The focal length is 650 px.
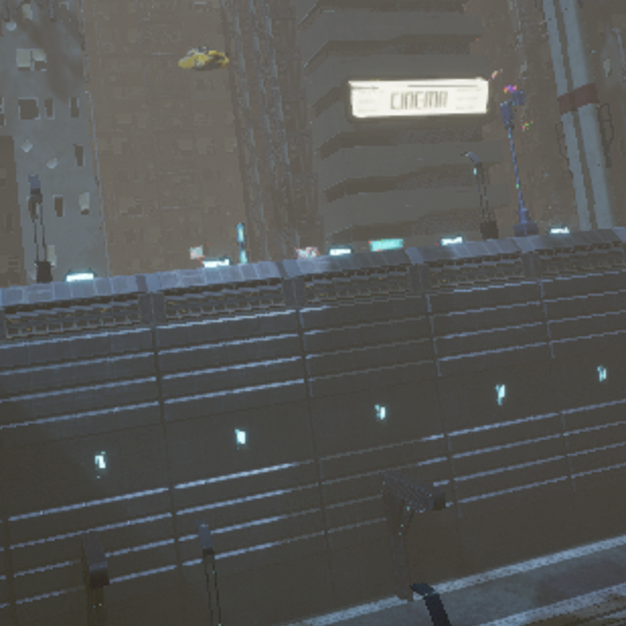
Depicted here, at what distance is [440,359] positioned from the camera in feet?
96.6

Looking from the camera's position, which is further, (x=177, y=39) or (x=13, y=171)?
(x=177, y=39)

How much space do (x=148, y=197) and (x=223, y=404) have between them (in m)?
42.6

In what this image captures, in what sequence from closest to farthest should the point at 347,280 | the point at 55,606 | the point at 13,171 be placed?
the point at 55,606
the point at 347,280
the point at 13,171

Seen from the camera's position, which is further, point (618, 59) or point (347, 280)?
point (618, 59)

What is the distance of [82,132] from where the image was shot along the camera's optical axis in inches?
1450

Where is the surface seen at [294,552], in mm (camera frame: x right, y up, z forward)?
(-941, -9195, 26324)

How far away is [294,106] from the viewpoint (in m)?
46.8

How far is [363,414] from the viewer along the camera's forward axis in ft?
91.9

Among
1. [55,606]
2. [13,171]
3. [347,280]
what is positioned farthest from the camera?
[13,171]

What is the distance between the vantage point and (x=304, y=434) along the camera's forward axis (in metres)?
26.9

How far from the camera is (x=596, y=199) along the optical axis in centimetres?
3793

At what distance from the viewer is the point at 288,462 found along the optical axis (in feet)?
87.4

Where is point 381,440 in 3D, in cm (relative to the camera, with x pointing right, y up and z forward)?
(261, -517, 2831)

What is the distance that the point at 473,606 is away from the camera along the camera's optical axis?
88.2 ft

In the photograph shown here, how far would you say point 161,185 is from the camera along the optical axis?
63469 millimetres

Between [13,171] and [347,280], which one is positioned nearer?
[347,280]

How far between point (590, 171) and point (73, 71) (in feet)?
99.4

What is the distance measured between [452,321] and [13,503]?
760 inches

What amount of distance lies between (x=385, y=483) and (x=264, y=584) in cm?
623

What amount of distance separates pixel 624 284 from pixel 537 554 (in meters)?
13.2

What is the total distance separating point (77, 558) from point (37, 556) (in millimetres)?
1456

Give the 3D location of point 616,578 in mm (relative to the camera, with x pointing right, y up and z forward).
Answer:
(11567, -10225, 28617)
